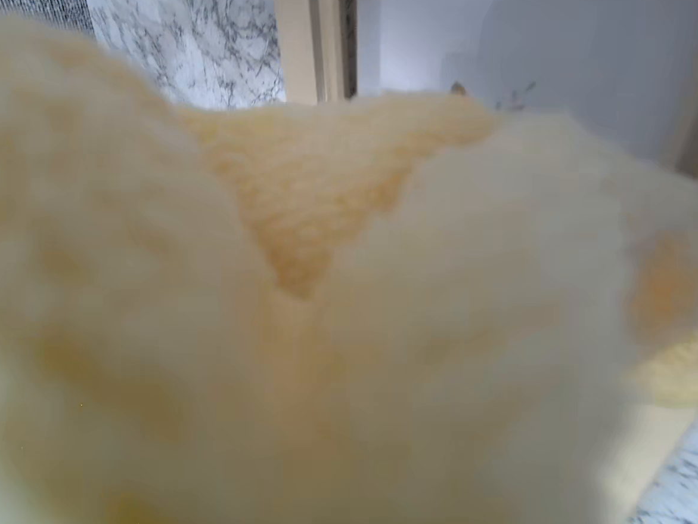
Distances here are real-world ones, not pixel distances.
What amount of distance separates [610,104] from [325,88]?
9.4 centimetres

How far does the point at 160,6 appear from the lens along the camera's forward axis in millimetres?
258

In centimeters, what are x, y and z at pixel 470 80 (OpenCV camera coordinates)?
(3.7, -5.4, 13.1)

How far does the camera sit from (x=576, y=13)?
10.3cm

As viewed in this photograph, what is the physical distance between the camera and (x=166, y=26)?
10.47 inches

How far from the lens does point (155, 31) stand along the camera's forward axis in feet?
0.921

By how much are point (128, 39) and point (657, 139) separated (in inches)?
15.24

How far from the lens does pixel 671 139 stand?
10.5cm

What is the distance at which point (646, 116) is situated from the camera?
10.6 centimetres

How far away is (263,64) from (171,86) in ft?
0.466

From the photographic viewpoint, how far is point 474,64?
12.7 centimetres

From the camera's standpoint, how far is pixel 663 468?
0.151m

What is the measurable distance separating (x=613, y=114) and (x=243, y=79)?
0.184m

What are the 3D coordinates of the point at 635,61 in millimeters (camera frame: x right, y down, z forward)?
(64, -44, 101)

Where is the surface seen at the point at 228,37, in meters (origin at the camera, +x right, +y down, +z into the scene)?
(-0.071, -0.123, 0.216)

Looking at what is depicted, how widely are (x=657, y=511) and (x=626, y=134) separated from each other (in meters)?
0.120

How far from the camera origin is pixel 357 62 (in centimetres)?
15.7
